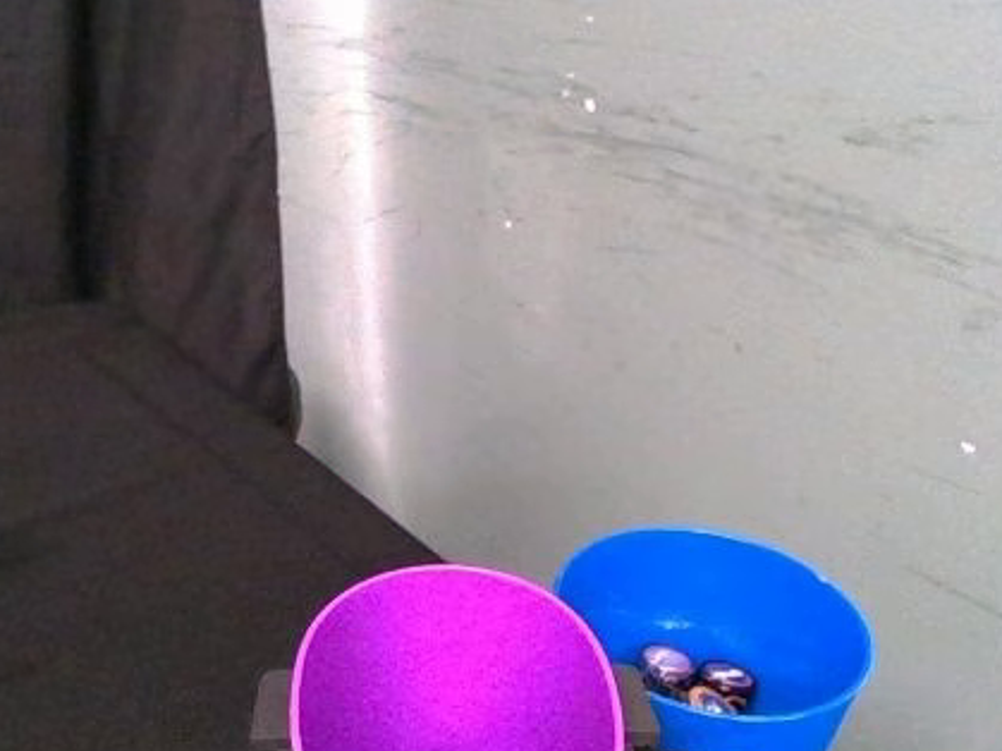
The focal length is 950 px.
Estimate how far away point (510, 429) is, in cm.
89.1
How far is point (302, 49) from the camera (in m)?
1.03
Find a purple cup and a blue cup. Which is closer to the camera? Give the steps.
Purple cup: pixel (455, 692), depth ≈ 17.1 cm
Blue cup: pixel (699, 591), depth ≈ 22.6 cm
Comparison: 17.1 < 22.6
Closer to the camera: purple cup
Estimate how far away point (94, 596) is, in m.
0.48
